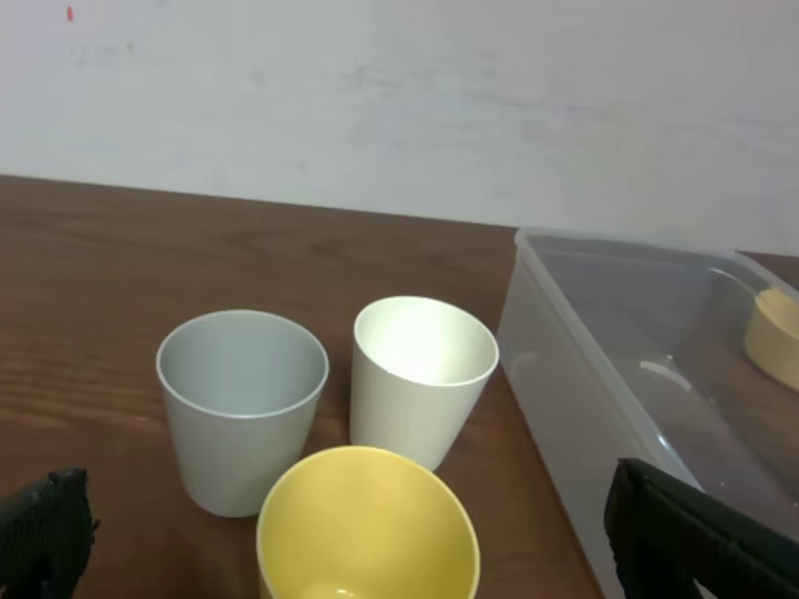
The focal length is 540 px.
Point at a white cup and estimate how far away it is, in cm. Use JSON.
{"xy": [425, 346], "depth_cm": 32.1}
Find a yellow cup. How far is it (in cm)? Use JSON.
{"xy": [365, 533], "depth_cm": 22.6}
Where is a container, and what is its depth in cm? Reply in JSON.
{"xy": [769, 458], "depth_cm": 34.6}
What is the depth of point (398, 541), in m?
0.221
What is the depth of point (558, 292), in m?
0.310
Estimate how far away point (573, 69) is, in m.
0.532
